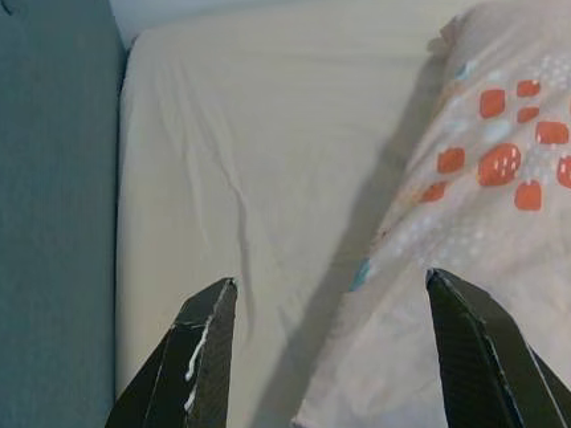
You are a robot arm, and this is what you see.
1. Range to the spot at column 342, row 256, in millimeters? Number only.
524
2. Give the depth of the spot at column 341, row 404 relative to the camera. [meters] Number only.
0.334
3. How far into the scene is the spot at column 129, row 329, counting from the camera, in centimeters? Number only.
47.4
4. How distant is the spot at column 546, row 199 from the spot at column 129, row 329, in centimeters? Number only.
35.6
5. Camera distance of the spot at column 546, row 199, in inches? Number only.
15.2
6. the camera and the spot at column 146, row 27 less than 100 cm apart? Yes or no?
yes
